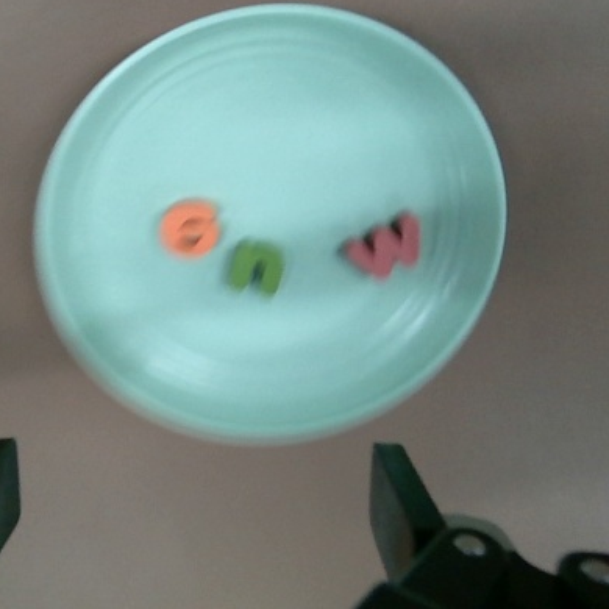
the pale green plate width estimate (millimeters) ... 198
